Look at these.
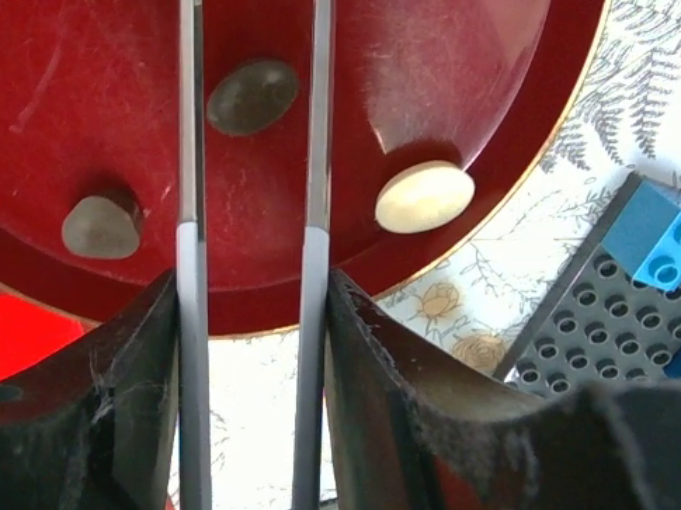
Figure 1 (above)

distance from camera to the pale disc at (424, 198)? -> 24.3 centimetres
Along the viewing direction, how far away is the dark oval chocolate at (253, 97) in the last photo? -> 23.0 centimetres
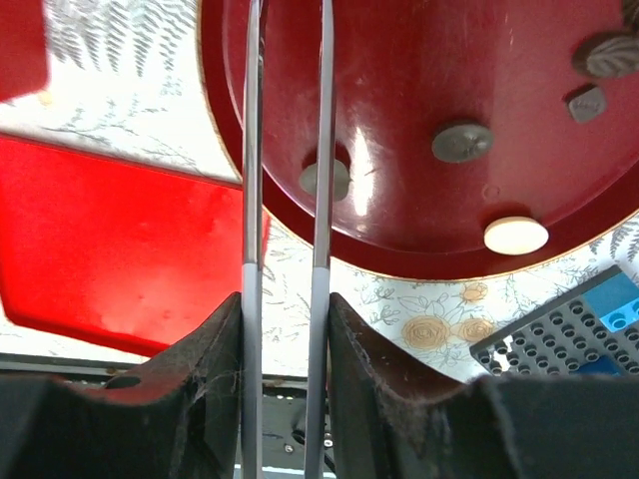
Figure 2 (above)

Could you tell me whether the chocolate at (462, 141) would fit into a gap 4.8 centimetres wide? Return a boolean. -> True
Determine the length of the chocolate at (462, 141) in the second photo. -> 3.7 centimetres
